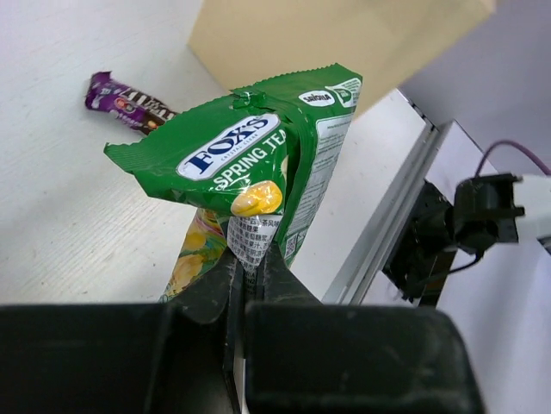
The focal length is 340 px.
Between the surface at (383, 72) and the surface at (103, 76), the more distant from the lens is the surface at (103, 76).
By my estimate, the surface at (545, 114) is 57 cm from the camera.
The surface at (193, 137) lies at roughly 12 cm from the camera.
